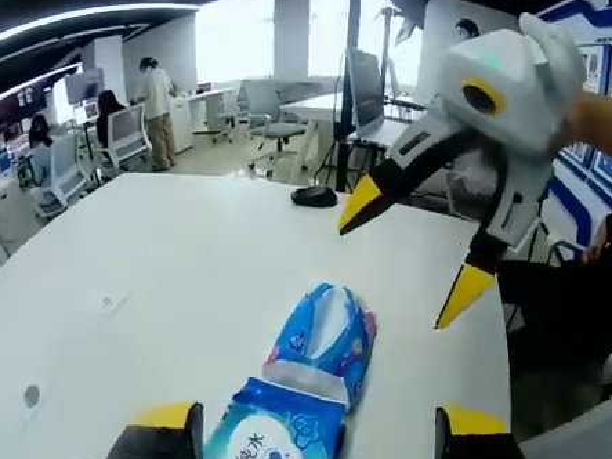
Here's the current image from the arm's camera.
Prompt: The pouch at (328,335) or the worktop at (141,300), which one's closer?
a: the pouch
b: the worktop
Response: a

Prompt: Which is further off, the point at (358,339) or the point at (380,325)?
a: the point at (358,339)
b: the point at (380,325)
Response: b

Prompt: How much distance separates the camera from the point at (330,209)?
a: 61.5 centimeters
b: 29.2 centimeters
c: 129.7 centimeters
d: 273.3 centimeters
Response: a

